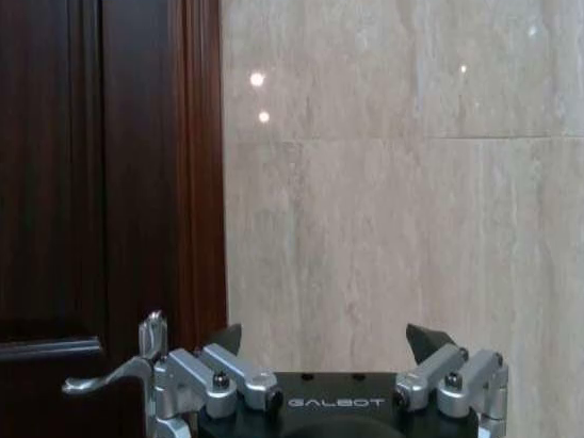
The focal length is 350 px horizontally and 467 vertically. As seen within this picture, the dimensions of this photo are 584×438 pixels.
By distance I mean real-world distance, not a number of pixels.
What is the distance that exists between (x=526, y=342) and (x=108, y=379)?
1.785 feet

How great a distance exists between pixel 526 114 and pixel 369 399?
1.452 ft

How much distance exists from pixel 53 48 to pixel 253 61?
0.997 feet

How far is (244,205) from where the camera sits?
41.6 cm

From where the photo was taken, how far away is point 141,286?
1.630ft

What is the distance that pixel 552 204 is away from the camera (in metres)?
0.433

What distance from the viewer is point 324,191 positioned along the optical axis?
420 mm

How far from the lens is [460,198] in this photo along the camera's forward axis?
1.403 feet

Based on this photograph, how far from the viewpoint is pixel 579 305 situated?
434 mm

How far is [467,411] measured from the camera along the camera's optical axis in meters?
0.121

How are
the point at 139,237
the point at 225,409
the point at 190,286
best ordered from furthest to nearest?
the point at 139,237, the point at 190,286, the point at 225,409

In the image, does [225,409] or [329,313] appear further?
[329,313]

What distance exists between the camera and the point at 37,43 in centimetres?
49.6

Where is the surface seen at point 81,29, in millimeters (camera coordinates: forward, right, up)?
(499, -301, 204)

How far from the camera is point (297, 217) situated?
1.372ft

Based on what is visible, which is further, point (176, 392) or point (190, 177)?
point (190, 177)

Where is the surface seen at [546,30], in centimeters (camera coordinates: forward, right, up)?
(43.5, 33.6, 18.7)

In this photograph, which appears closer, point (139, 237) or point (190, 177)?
point (190, 177)

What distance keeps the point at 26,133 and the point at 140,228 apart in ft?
0.612

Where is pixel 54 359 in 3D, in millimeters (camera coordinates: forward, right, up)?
(490, -332, -148)

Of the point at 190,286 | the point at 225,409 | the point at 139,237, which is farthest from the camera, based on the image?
the point at 139,237

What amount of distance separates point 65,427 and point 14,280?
0.560ft

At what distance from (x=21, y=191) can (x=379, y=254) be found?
0.497m
